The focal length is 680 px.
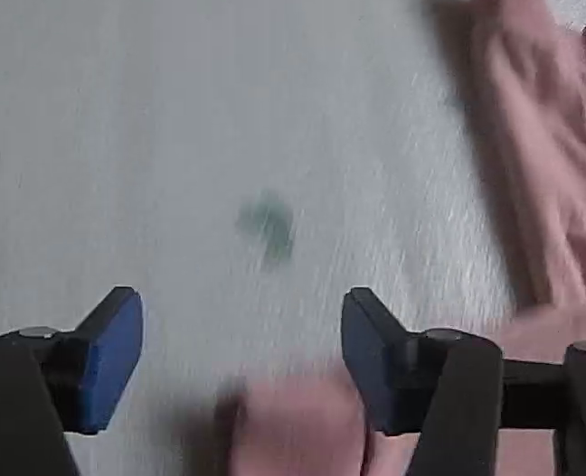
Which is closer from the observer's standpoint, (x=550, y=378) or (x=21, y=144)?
(x=550, y=378)

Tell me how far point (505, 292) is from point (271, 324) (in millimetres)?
115

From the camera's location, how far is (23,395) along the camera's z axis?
0.083 m

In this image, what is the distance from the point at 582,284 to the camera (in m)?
0.297

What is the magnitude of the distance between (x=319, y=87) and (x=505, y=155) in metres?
0.099

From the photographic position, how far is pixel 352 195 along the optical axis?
0.896 feet

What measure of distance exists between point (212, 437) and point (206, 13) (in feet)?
0.590

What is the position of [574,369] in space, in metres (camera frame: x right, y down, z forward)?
(0.042, 0.020, 0.093)

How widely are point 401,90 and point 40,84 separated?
168 mm

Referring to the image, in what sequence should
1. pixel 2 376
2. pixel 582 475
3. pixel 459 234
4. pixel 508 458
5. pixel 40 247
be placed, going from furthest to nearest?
pixel 459 234 > pixel 508 458 > pixel 40 247 > pixel 2 376 > pixel 582 475

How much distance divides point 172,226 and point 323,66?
0.115 metres

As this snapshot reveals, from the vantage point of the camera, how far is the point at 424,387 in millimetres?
104

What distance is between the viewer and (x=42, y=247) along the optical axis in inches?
8.20

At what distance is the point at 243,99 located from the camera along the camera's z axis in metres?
0.271

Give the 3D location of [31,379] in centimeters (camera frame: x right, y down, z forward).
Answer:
(-3.5, 2.0, 8.6)

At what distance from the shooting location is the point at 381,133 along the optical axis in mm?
295

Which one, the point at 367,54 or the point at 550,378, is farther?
the point at 367,54

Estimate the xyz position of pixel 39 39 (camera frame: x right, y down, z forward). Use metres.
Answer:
(-0.098, -0.076, 0.240)

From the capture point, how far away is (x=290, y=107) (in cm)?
27.9

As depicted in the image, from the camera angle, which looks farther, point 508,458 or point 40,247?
point 508,458

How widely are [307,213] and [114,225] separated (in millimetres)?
76

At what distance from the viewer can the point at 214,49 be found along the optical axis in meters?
0.275

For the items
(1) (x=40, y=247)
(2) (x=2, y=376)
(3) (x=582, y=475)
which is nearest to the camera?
(3) (x=582, y=475)
